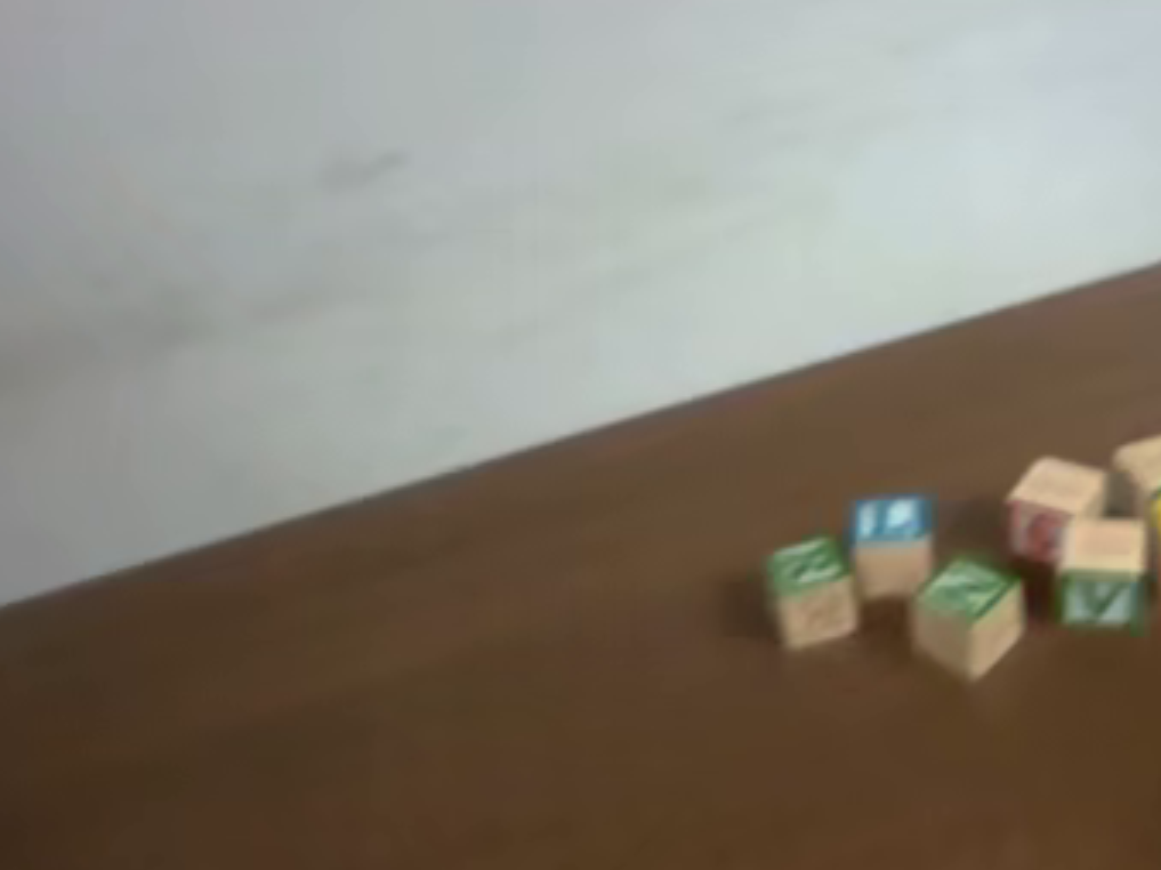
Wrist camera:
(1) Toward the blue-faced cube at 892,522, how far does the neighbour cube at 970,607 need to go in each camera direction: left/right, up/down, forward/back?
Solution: Left by 2.2 cm, up by 3.3 cm and forward by 4.3 cm
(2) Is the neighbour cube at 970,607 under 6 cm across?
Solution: Yes
